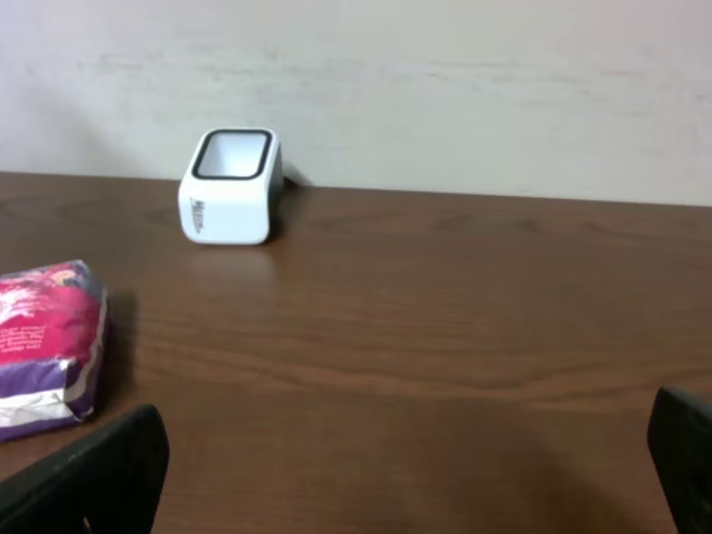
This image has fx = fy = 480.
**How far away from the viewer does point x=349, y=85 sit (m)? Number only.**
0.560

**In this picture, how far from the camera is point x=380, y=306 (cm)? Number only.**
40.8

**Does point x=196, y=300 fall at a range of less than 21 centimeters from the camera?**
no

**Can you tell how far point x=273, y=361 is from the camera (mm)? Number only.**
356

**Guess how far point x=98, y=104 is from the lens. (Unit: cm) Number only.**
62.6

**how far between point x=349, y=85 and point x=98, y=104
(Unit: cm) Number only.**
32.0

